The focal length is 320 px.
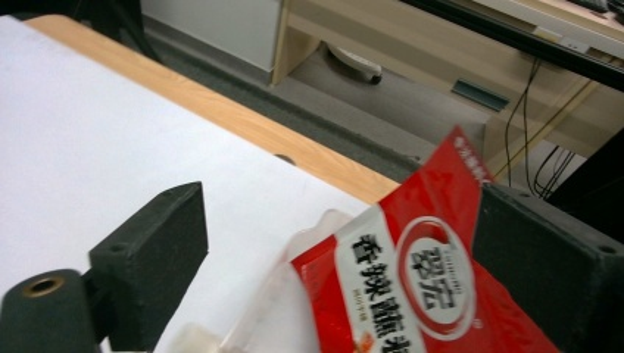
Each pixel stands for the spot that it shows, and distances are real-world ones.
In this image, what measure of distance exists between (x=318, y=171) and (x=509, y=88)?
1092 millimetres

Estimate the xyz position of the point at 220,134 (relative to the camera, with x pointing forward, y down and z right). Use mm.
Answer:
(466, -61, -133)

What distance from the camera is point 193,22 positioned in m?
1.583

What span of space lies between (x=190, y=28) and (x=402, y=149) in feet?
4.015

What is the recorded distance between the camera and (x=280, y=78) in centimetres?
168.0

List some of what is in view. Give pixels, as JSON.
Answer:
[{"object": "red packet", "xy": [420, 280]}]

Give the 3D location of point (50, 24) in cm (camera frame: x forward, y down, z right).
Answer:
(58.0, -27.8, -47.6)

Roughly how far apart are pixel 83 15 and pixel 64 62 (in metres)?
1.187

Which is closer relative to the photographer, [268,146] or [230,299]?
[230,299]

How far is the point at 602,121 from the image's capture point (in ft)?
3.814

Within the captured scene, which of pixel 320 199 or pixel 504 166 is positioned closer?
pixel 320 199

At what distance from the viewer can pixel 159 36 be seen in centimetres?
172.1

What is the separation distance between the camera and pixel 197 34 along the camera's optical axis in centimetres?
162.0

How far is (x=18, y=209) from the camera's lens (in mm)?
328

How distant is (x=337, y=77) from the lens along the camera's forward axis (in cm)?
184.8

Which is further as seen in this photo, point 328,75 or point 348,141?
point 328,75

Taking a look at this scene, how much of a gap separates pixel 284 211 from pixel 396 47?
3.710ft

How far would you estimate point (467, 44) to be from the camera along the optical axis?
1.182 meters
